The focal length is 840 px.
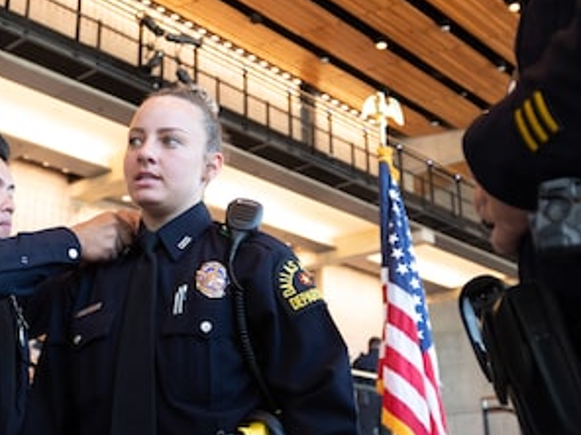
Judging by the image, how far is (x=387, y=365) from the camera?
18.2 ft

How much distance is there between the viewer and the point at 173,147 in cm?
209

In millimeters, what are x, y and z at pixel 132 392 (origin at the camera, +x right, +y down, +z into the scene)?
(-356, 393, 1851)

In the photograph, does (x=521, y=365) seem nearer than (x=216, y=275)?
Yes

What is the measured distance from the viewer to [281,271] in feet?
6.53

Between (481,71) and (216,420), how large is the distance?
14.2 meters

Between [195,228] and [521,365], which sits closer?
[521,365]

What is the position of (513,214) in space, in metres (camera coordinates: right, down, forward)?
(0.31, 0.00, 1.31)

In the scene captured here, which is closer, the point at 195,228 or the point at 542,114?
the point at 542,114

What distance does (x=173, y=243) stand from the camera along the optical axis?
206 cm

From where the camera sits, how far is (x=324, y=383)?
6.11 feet

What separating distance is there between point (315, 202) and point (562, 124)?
14.3 m

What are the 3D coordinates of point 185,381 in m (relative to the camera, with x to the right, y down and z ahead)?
(-0.24, 0.37, 1.89)

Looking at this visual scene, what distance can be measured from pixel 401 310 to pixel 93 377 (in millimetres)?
3880

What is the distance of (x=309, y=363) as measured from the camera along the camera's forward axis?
1.89 meters

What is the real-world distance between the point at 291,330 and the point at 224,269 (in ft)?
0.68

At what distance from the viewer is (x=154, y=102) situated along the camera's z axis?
7.02 ft

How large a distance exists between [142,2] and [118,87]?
2.17 metres

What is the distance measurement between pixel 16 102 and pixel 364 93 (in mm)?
7277

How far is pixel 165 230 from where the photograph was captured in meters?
2.08

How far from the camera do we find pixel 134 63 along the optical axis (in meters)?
12.0
